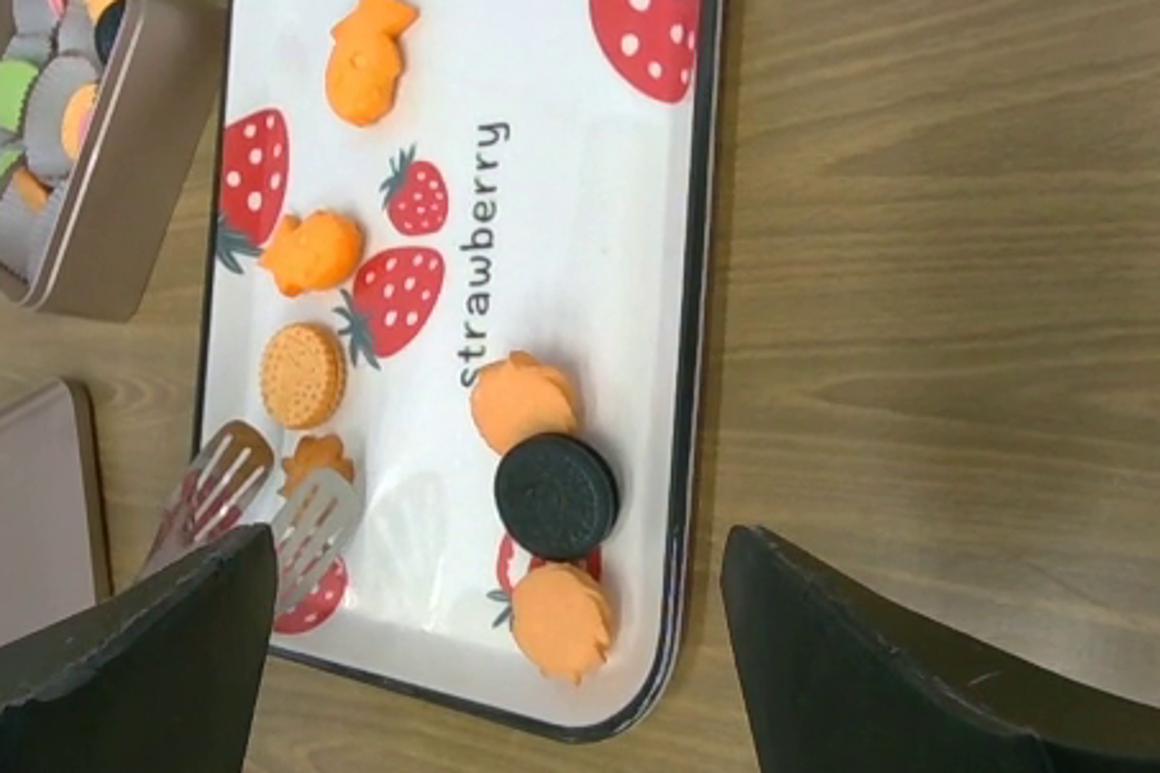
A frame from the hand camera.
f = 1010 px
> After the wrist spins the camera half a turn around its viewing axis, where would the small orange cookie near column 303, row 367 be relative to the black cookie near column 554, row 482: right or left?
right
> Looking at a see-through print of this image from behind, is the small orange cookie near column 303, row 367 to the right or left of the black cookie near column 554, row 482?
right
